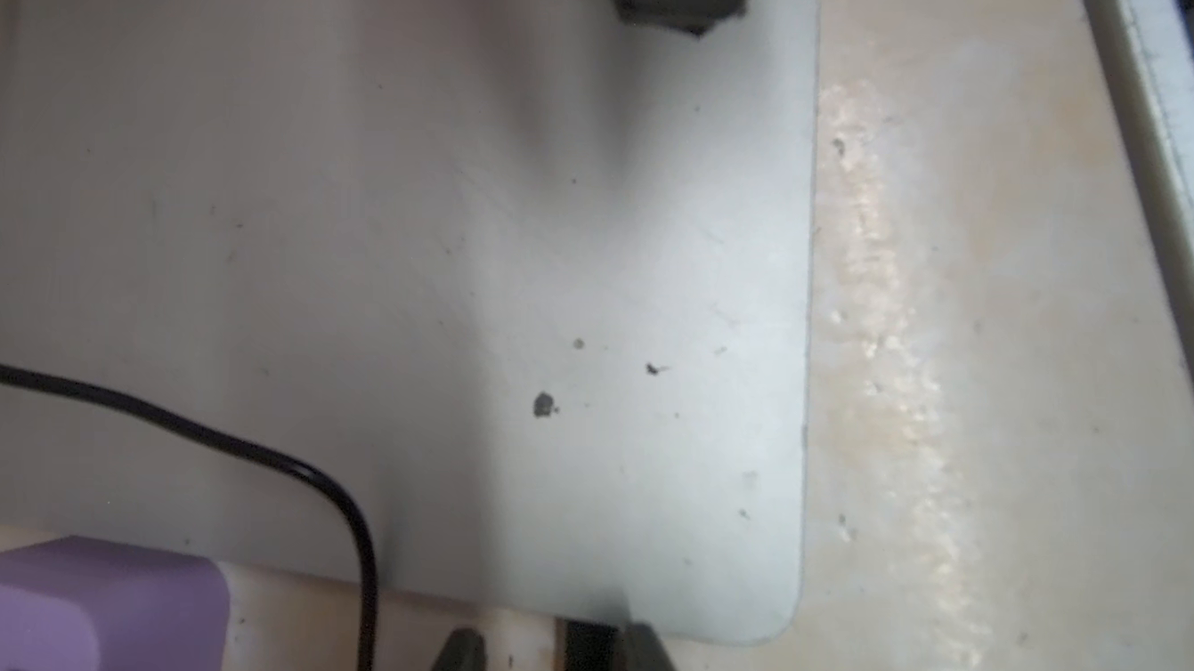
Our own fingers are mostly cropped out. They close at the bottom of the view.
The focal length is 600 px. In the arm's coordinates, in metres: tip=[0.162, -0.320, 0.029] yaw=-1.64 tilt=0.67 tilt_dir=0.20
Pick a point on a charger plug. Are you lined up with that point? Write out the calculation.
Charger plug: pixel (591, 665)
Where the gripper would land, going straight down: (556, 631)
Error right in the picture ≈ 0.005 m
Error up in the picture ≈ -0.005 m
Picture right, in the arm's axes = (cos(yaw), sin(yaw)) = (cos(-1.64), sin(-1.64)) = (-0.069, -0.998)
Picture up, in the arm's axes = (-sin(yaw), cos(yaw)) = (0.998, -0.069)
Move = error right * picture right + error up * picture up = 0.005 * (-0.069, -0.998) + (-0.005) * (0.998, -0.069) = (-0.005, -0.005) m
New position = tip + move = (0.162, -0.320) + (-0.005, -0.005) = (0.157, -0.325) m
Length of the move = sqrt((-0.005)^2 + (-0.005)^2) = 0.007 m
Lined up (within 0.02 m)? 0.007 < 0.02, so yes
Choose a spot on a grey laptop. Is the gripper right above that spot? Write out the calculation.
Grey laptop: pixel (328, 206)
Where the gripper would land, going straight down: (556, 631)
Error right in the picture ≈ -0.045 m
Error up in the picture ≈ 0.075 m
Picture right, in the arm's axes = (cos(yaw), sin(yaw)) = (cos(-1.64), sin(-1.64)) = (-0.069, -0.998)
Picture up, in the arm's axes = (-sin(yaw), cos(yaw)) = (0.998, -0.069)
Move = error right * picture right + error up * picture up = -0.045 * (-0.069, -0.998) + 0.075 * (0.998, -0.069) = (0.078, 0.040) m
New position = tip + move = (0.162, -0.320) + (0.078, 0.040) = (0.240, -0.280) m
Length of the move = sqrt(0.078^2 + 0.040^2) = 0.088 m
Lined up (within 0.02 m)? 0.088 >= 0.02, so no
